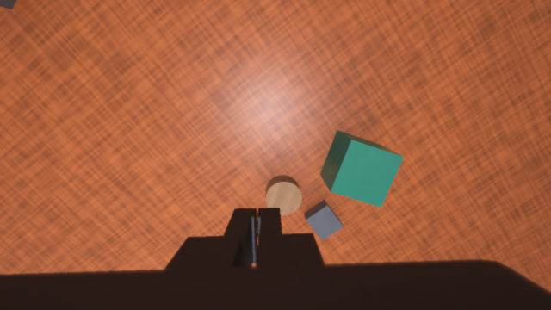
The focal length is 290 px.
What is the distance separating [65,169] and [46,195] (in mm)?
37

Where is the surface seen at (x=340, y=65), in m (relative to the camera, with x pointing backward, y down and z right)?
(-0.282, -0.086, 0.063)

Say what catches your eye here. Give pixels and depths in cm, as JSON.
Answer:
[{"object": "cylinder", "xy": [283, 194], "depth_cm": 29.0}, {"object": "block", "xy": [360, 169], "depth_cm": 25.6}]

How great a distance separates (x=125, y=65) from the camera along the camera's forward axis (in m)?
0.27

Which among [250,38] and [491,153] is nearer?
[250,38]

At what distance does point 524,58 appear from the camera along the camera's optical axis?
0.29 metres

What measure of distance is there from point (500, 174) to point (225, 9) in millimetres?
334

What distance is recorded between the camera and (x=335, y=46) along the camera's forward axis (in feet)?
0.91

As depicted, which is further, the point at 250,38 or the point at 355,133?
the point at 355,133

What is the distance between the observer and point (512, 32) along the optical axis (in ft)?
0.92

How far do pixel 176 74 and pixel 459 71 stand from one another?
277 millimetres

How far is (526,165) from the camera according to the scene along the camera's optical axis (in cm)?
31.6

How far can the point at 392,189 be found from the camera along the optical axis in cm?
31.6

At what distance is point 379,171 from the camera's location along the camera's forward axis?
0.844ft

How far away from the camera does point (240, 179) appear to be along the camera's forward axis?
307mm

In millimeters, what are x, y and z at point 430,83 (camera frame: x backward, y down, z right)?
(-290, -72, 155)

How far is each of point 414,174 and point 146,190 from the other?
28.6 cm
